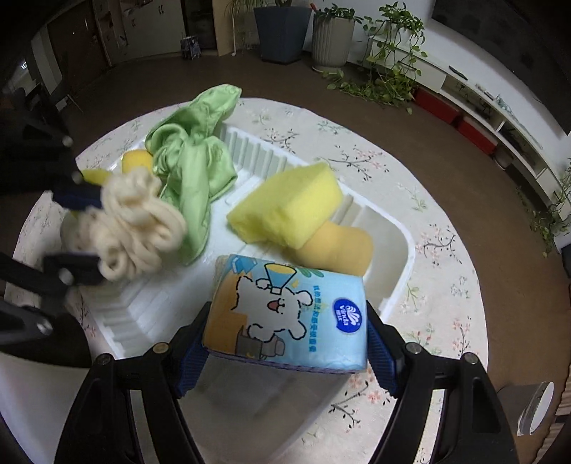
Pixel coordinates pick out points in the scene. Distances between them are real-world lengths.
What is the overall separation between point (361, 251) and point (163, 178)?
0.16 meters

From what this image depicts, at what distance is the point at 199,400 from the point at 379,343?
12.1cm

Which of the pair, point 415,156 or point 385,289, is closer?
point 385,289

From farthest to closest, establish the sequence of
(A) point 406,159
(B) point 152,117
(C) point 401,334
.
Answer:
(A) point 406,159 → (B) point 152,117 → (C) point 401,334

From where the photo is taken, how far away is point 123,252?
8.5 cm

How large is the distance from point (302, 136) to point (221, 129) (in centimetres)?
8.8

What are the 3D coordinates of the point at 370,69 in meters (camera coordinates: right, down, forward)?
(0.568, -1.204, 1.024)

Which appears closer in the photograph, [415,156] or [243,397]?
[243,397]

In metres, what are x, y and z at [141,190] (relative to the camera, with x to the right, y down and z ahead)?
(-0.068, -0.027, 0.084)

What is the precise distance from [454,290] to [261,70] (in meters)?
1.73

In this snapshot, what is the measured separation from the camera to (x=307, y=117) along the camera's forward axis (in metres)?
0.23

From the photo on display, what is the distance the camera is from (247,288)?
0.319ft

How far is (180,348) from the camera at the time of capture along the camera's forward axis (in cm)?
7.3

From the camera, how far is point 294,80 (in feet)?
3.67

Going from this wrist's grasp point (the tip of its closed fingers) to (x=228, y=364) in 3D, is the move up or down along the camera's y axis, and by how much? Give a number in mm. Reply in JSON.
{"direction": "down", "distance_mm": 40}

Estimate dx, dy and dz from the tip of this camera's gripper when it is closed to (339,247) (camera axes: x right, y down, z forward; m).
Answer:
(0.031, -0.037, 0.000)

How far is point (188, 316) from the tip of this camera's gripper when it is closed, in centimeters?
7.2

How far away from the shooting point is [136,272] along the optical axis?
96 mm

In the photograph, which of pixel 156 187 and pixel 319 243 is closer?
pixel 156 187

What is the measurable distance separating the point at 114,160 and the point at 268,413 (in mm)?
323

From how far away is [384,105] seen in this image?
1.03 metres

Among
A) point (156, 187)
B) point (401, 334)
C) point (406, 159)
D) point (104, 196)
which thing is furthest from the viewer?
point (406, 159)

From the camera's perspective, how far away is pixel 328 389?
3.93 inches

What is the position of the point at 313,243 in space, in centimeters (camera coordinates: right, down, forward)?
(1.6, -0.3, 13.0)

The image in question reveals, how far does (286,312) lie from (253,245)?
8.0 centimetres

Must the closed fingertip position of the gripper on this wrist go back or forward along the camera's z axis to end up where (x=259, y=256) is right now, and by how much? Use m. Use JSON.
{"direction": "forward", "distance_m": 0.030}

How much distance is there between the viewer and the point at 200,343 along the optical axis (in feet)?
0.27
